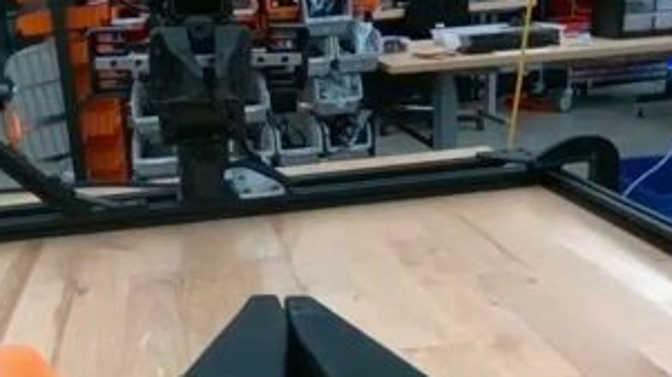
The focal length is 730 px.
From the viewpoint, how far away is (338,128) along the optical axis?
7.636 feet

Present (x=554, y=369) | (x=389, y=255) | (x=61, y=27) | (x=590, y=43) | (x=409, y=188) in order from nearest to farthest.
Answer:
(x=554, y=369) < (x=389, y=255) < (x=409, y=188) < (x=61, y=27) < (x=590, y=43)

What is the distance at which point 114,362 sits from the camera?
471 mm

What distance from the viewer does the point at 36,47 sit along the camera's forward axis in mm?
2251

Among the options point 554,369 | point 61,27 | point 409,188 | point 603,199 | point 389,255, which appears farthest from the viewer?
point 61,27

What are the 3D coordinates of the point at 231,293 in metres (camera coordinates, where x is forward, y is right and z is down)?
(0.573, -0.085, 0.084)

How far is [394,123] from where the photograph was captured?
2943mm

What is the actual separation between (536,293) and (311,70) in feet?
5.690

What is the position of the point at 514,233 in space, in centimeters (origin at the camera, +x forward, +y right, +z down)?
(68.7, 15.6, 4.0)

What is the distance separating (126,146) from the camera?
2.282 metres

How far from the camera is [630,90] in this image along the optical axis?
166.65 inches

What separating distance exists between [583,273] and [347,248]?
191mm

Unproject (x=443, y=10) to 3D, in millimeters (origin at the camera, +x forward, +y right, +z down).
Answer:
(3563, 484, -842)

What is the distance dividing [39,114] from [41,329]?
1953mm

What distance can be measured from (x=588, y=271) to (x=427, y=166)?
0.278 metres

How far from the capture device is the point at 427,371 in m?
0.463

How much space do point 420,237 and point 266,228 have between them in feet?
0.482

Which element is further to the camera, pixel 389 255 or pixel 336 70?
pixel 336 70

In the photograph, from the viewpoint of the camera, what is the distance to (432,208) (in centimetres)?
75.5

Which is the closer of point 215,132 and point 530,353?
point 530,353

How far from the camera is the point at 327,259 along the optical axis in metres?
0.635

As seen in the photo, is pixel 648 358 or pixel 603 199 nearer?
pixel 648 358

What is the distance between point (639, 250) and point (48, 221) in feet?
1.782
